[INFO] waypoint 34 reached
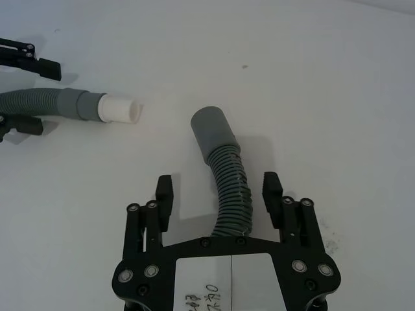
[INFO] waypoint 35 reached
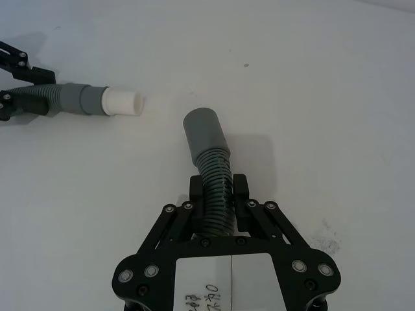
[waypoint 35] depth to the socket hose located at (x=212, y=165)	6.7 inches
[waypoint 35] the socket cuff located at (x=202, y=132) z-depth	7.0 inches
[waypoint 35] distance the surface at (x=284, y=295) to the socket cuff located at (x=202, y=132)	4.4 inches
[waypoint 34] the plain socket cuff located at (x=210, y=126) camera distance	6.7 inches
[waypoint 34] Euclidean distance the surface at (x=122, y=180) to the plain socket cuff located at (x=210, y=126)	3.0 inches
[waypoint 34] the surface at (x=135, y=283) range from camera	4.0 inches
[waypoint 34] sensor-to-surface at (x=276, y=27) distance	9.6 inches
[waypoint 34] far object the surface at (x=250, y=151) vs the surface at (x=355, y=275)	The surface at (x=250, y=151)
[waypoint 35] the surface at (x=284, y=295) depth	3.7 inches
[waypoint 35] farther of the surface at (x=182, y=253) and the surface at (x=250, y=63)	The surface at (x=250, y=63)
